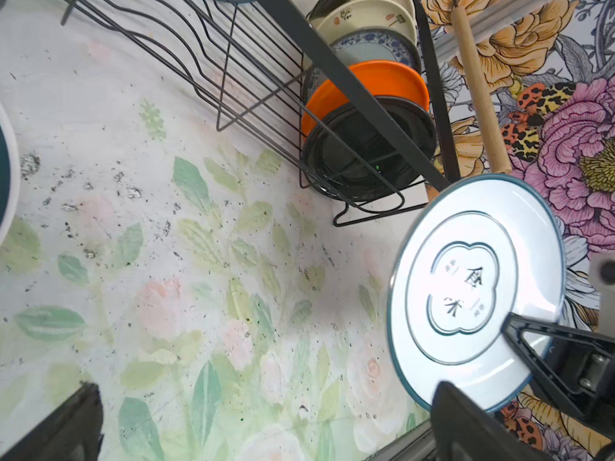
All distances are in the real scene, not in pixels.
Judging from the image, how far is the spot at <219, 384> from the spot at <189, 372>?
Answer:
29 mm
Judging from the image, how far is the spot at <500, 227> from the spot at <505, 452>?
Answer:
238 mm
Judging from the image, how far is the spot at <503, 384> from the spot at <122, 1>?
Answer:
458 mm
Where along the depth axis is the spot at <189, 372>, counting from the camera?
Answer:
253 mm
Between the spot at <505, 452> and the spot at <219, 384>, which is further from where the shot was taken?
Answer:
The spot at <219, 384>
